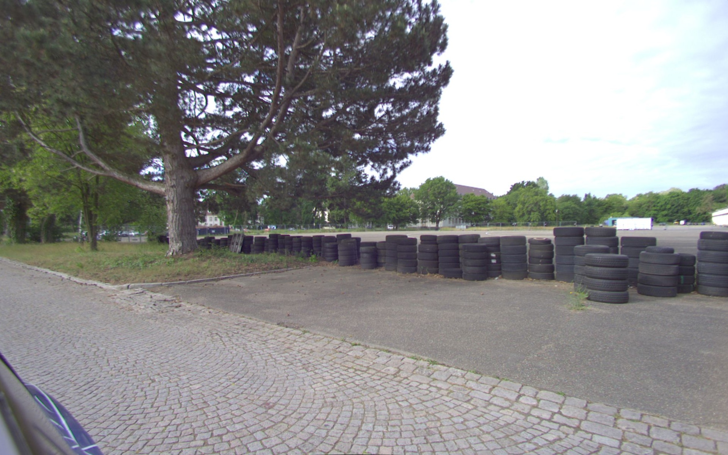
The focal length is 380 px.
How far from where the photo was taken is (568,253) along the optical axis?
29.5 feet

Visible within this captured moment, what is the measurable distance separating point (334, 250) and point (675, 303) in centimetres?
1116

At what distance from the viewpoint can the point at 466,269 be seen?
9.81m

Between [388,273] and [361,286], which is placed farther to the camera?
[388,273]

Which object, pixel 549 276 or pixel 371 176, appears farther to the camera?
pixel 371 176

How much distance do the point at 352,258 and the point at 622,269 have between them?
892cm

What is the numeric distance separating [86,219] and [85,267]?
1202cm

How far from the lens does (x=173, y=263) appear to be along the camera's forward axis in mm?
12672

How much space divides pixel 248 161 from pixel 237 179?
474cm

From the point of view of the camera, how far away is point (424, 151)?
15022 millimetres

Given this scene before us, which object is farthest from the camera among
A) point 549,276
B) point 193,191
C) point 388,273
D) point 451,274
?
point 193,191

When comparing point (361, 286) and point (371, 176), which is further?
point (371, 176)

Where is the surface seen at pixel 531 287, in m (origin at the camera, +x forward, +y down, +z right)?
(8.50, 1.33, 3.88)

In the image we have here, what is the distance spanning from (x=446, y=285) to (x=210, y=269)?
7251 millimetres

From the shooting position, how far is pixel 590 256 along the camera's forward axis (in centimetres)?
750

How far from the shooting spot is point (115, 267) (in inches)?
528

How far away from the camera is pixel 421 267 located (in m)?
11.5

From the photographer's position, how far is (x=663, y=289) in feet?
23.4

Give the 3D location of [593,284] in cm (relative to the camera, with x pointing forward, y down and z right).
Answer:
(666, 99, 414)

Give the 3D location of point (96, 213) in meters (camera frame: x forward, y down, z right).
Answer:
(21.42, -0.70, -14.84)

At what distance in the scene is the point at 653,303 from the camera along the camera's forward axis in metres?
6.37

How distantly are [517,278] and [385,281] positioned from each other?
3.40 m

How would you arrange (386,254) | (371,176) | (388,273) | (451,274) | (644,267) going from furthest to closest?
(371,176) → (386,254) → (388,273) → (451,274) → (644,267)
